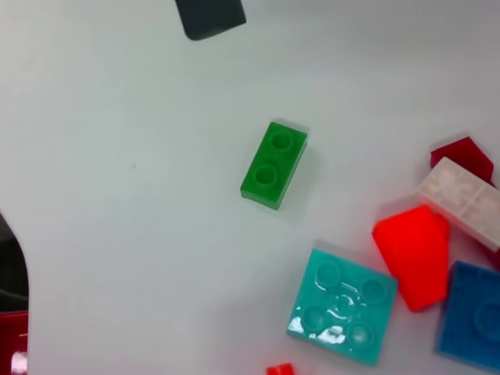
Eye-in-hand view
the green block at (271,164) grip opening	1.6 cm.
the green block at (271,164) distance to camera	23.3 cm.
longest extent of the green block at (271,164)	3.3 cm.
